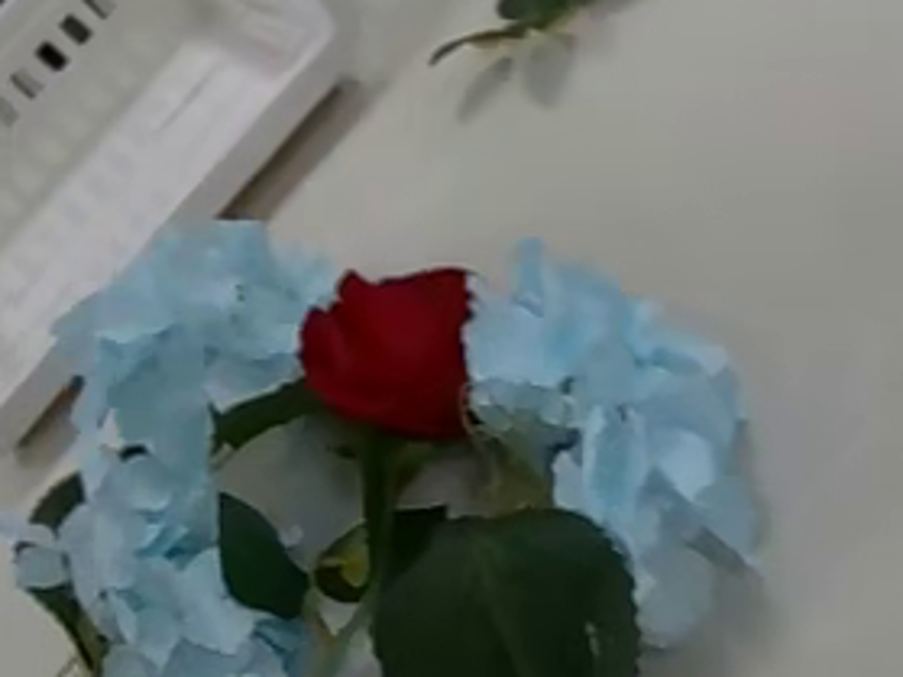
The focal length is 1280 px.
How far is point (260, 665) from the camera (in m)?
0.488
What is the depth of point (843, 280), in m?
0.460
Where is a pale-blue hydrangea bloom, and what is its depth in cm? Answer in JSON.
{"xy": [623, 416], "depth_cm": 39.4}
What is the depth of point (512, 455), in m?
0.462
